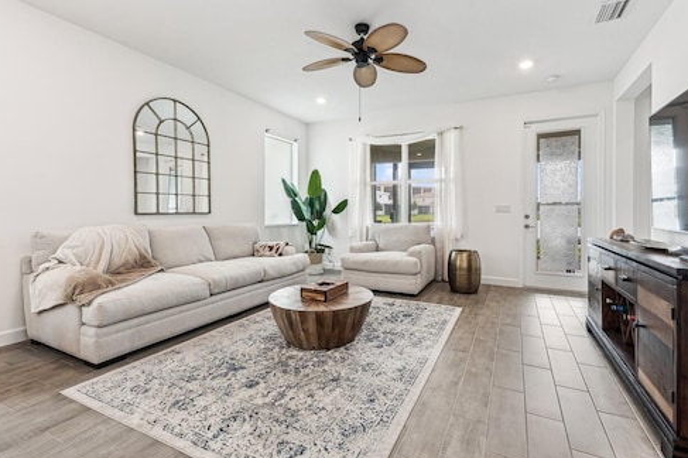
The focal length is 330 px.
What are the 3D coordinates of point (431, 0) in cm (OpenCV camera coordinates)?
(69, -178, 246)

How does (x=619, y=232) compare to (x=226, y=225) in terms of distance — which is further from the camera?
(x=226, y=225)

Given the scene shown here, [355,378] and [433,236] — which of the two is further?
[433,236]

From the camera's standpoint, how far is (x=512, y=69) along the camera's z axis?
3639mm

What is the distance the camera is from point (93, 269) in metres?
2.77

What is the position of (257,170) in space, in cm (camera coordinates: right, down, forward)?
(-129, -92, 515)

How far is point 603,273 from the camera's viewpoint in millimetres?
2381

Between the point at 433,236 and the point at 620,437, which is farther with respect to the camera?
the point at 433,236

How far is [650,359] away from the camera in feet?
5.08

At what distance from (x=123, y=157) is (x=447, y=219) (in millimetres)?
4071

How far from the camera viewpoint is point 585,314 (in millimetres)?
3211

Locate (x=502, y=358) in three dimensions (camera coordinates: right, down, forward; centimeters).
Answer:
(117, 93, 233)

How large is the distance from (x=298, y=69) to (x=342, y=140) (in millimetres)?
2114

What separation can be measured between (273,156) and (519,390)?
192 inches

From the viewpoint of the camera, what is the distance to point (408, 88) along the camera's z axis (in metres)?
4.35

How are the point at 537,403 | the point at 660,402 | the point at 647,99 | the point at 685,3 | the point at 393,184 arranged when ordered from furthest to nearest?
1. the point at 393,184
2. the point at 647,99
3. the point at 685,3
4. the point at 537,403
5. the point at 660,402

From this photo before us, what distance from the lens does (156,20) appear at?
2.96 metres

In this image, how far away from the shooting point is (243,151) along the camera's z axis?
16.1 feet

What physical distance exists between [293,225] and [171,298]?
3.33m

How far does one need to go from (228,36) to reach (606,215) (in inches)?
189

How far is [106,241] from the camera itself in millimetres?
3007

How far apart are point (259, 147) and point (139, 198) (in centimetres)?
195

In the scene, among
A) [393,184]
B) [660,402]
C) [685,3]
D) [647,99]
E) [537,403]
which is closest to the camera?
[660,402]
